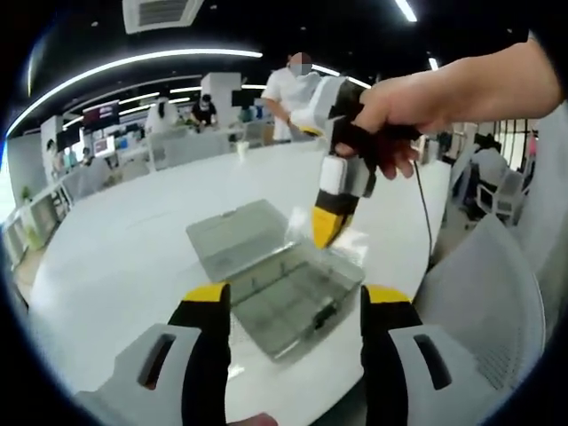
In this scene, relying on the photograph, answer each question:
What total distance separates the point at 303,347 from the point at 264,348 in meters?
0.047

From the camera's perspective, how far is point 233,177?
0.716 m

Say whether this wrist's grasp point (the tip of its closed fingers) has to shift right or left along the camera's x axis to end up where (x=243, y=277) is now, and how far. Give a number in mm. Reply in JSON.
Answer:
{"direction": "left", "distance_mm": 62}

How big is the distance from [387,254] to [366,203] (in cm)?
22.0

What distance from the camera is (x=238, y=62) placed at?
374.5 centimetres

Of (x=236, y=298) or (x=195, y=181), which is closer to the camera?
(x=236, y=298)

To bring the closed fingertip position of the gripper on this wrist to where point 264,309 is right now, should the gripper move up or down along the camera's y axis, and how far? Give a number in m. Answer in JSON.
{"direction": "down", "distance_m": 0.090}

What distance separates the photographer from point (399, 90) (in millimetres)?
118

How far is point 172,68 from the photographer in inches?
121.62

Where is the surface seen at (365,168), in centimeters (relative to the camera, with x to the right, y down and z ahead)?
(6.8, -3.5, 16.3)

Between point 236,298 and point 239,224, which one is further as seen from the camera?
point 239,224

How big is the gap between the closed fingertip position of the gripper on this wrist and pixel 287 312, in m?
0.137

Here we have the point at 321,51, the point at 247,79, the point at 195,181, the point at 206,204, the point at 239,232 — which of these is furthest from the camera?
the point at 247,79

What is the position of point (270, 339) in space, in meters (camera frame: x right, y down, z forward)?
(-0.026, 0.162, 0.188)

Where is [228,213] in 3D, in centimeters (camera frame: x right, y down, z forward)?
(-11.1, 1.2, 32.0)

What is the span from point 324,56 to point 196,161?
14.484 feet

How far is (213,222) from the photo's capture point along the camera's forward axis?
301 millimetres

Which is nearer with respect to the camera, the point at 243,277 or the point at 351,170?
the point at 351,170

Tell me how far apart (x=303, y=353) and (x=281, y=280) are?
0.412 feet

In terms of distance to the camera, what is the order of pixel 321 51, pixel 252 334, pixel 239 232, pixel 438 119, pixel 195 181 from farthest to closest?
1. pixel 321 51
2. pixel 195 181
3. pixel 239 232
4. pixel 252 334
5. pixel 438 119

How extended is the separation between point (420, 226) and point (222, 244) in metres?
0.459

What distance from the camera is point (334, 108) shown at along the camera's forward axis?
0.163 metres

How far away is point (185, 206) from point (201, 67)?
5.169 meters

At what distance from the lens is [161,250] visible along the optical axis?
1.054ft

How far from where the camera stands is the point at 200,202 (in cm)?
52.0

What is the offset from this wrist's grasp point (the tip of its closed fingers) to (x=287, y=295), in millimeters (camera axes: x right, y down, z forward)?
(-2, 79, 128)

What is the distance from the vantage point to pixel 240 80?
13.479 feet
